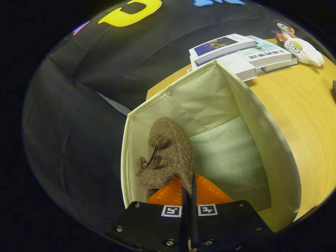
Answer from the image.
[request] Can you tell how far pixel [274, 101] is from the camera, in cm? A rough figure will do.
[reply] Approximately 18 cm.
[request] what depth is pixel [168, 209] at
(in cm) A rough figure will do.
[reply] Approximately 6 cm.
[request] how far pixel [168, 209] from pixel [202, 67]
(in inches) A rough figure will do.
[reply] Approximately 7 in.
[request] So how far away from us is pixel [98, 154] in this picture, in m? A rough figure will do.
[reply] Approximately 0.61 m.
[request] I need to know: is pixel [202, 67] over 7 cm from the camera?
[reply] Yes.
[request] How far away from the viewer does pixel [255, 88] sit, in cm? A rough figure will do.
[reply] Approximately 23 cm.
